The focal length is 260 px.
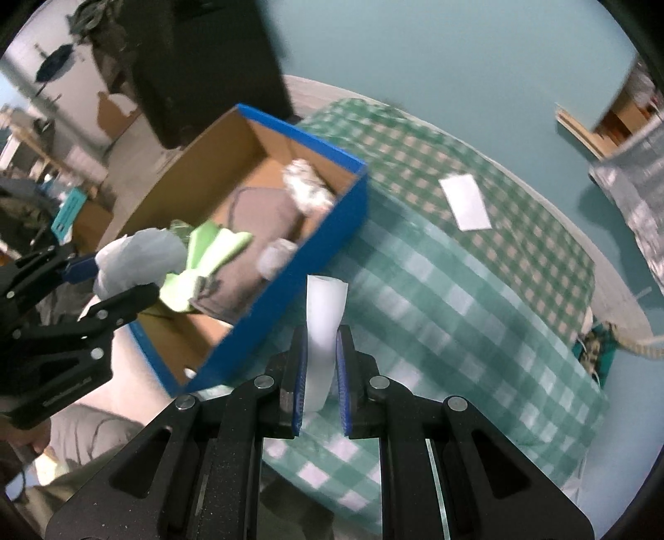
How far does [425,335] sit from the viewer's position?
11.52 inches

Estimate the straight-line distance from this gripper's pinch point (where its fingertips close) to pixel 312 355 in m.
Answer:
0.013

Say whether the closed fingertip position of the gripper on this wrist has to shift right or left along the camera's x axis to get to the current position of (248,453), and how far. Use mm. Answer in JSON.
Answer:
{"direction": "left", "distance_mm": 19}

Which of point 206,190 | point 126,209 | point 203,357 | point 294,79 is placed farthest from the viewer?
point 126,209

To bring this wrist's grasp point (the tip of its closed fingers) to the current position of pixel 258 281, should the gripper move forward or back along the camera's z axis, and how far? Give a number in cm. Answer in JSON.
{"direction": "forward", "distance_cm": 16.3}

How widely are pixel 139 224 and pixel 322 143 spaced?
27.4 centimetres

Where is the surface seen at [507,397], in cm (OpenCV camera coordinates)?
(25.5, 17.6, 24.8)

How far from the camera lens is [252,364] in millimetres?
311

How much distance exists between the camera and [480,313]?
288 millimetres

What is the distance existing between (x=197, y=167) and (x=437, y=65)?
67.7 centimetres

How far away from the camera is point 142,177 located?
146.2cm

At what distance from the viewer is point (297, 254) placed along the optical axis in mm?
227

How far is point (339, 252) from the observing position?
33.8 cm

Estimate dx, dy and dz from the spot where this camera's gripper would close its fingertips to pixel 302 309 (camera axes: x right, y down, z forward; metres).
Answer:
(-0.026, 0.015, 0.193)

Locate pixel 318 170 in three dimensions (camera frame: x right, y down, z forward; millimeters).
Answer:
(-4, -129, 320)

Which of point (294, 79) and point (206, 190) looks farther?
point (294, 79)

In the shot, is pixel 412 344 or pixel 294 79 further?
pixel 294 79

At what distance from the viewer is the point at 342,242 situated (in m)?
0.327

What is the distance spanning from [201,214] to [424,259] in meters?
0.351

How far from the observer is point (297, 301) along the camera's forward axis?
326 millimetres

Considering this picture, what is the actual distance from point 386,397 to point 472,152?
2.872 feet

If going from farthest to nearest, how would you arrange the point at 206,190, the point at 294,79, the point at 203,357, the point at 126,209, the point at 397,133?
1. the point at 126,209
2. the point at 294,79
3. the point at 397,133
4. the point at 206,190
5. the point at 203,357

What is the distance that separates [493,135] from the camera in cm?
57.1

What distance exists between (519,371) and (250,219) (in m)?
0.433

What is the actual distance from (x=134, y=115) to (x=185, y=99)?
2.142m

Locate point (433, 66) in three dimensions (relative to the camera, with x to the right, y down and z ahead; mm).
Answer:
(316, -572, 505)

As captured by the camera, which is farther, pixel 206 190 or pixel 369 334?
pixel 206 190
